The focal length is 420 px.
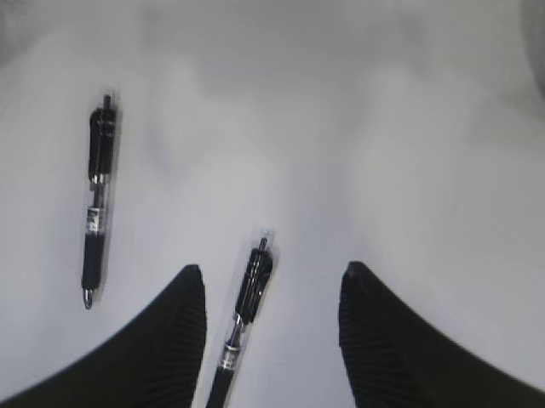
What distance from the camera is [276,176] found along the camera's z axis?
259 mm

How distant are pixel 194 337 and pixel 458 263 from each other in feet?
0.632

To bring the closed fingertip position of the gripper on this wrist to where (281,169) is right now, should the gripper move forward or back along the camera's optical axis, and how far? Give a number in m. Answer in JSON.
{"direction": "forward", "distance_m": 0.137}

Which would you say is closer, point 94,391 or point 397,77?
point 94,391

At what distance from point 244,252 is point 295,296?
42mm

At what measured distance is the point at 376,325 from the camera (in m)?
0.086

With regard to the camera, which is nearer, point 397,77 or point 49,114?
point 397,77

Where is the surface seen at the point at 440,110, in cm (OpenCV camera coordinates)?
(9.4, -4.4, 23.9)

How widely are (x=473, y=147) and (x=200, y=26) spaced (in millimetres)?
176

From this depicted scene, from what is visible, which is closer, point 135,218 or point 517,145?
point 517,145

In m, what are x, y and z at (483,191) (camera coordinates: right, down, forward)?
(0.119, 0.002, 0.240)

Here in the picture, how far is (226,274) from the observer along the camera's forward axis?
27.3cm

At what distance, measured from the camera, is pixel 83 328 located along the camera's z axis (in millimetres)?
297

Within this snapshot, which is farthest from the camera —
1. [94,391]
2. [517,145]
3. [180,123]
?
[180,123]

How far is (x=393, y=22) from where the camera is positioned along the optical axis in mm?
238

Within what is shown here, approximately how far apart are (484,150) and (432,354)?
19.4 cm

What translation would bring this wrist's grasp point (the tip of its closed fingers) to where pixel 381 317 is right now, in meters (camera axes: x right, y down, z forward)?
(0.023, 0.001, -0.034)

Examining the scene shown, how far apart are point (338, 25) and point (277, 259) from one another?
0.147 m

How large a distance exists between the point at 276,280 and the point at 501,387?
210 mm

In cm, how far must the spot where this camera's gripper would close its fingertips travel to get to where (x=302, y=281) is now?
14.9

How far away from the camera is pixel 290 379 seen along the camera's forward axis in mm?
275

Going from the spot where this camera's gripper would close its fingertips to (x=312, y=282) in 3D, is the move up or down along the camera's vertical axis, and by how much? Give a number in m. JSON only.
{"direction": "down", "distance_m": 0.035}

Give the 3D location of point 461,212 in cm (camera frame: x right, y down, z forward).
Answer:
(10.8, 1.5, 24.3)

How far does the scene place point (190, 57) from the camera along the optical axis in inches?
10.24

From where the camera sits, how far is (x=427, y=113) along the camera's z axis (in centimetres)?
24.0

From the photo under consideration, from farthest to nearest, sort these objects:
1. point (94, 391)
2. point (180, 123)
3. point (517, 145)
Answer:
point (180, 123)
point (517, 145)
point (94, 391)

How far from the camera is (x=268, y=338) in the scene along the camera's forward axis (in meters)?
0.274
